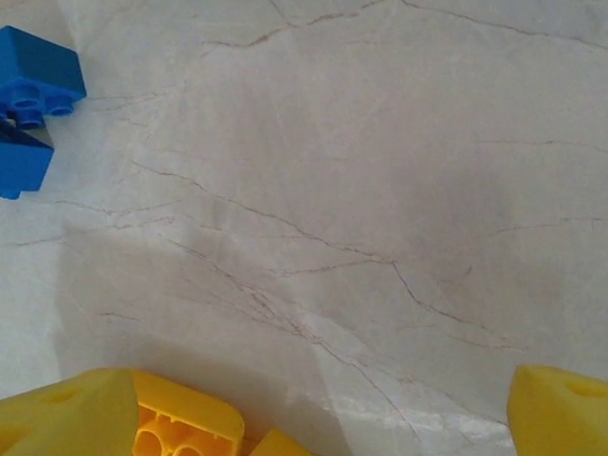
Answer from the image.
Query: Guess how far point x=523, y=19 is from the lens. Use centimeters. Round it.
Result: 14cm.
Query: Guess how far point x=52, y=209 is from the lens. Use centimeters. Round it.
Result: 20cm.
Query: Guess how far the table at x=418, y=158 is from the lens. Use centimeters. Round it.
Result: 15cm.
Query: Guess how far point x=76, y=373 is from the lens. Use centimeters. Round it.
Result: 20cm.
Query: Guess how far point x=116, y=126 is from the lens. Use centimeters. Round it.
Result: 19cm.
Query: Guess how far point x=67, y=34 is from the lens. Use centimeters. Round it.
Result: 19cm.
